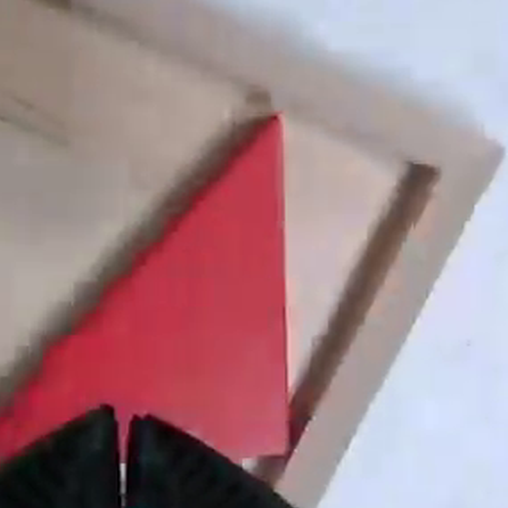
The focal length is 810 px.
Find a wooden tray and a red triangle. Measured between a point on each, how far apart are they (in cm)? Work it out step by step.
Wooden tray: at (27, 102), depth ≈ 15.4 cm
Red triangle: at (182, 343), depth ≈ 16.8 cm
Gap in the image plane ≈ 5.5 cm
Depth gap = 16.8 − 15.4 = 1.4 cm
Straight-line distance = √(gap in the image plane² + depth gap²) = √(5.5² + 1.4²) = 5.7 cm
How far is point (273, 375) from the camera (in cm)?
17.1
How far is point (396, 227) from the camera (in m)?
0.169
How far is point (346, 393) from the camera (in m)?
0.177
